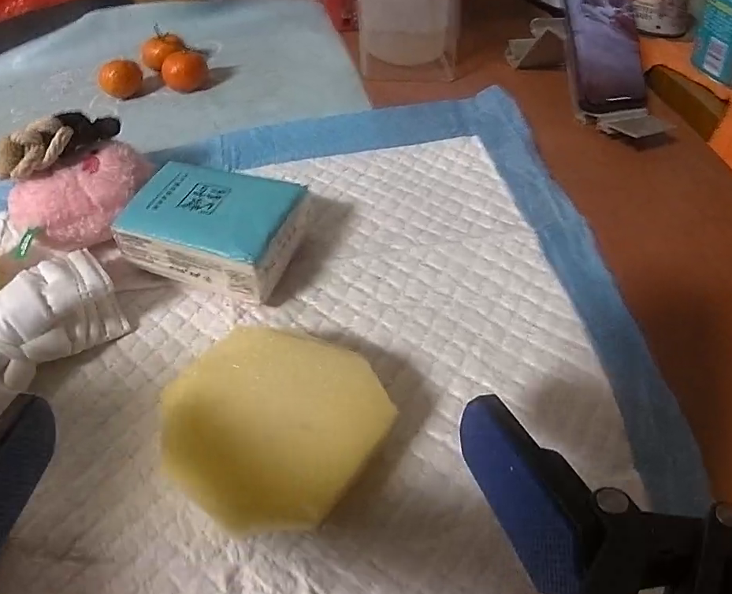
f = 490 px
Going straight from the stand @ (625, 124) to the rolled white cloth @ (42, 323) covers 0.337 meters.
Between the pink plush @ (78, 197) and the stand @ (625, 124), the object deeper in the scene is the stand.
Along the camera's viewing axis, the rolled white cloth @ (42, 323) is 0.151 meters out.
Between pixel (208, 555) and the teal tissue pack @ (208, 228), the object deeper in the scene is the teal tissue pack @ (208, 228).
For pixel (290, 195) versus the yellow hexagonal sponge @ (275, 433), the deeper object is pixel (290, 195).
Measured point to point, the pink plush @ (78, 197) and the teal tissue pack @ (208, 228) are 0.065 meters apart.
